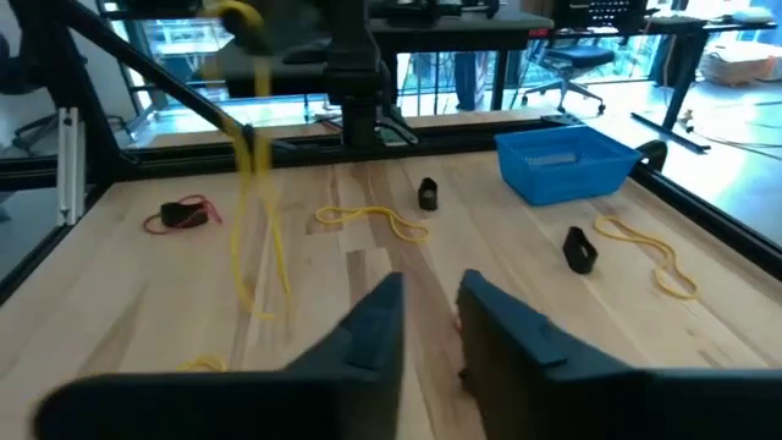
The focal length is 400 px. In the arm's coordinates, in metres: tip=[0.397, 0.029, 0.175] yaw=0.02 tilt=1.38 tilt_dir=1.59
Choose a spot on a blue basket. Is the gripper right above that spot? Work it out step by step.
Blue basket: pixel (560, 179)
Going straight down, the gripper lands: below the picture
Gap right in the picture ~ 0.179 m
Gap up in the picture ~ 0.346 m
Picture right, in the arm's axes = (cos(yaw), sin(yaw)) = (cos(0.02), sin(0.02)) = (1.000, 0.020)
Picture up, in the arm's axes = (-sin(yaw), cos(yaw)) = (-0.020, 1.000)
Move = gap right * picture right + gap up * picture up = 0.179 * (1.000, 0.020) + 0.346 * (-0.020, 1.000) = (0.172, 0.350) m
Target = tip + move = (0.397, 0.029) + (0.172, 0.350) = (0.569, 0.379) m
Length of the move = sqrt(0.172**2 + 0.350**2) = 0.390 m
Lined up (within 0.02 m)? 0.390 >= 0.02, so no
